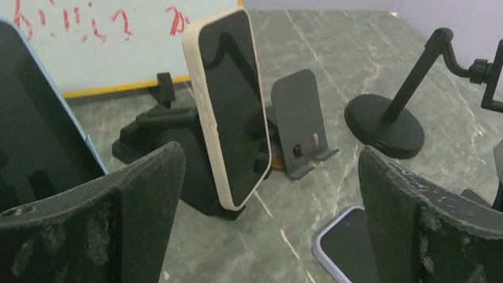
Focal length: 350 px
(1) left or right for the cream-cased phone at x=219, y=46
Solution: Left.
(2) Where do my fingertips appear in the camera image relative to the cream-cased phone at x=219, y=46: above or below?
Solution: Below.
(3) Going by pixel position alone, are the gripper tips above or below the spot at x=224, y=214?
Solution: Above.
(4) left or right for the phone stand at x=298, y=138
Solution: Right.
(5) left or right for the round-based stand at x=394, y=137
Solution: Right.
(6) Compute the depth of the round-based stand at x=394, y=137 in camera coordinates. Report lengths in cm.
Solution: ~43.5 centimeters.
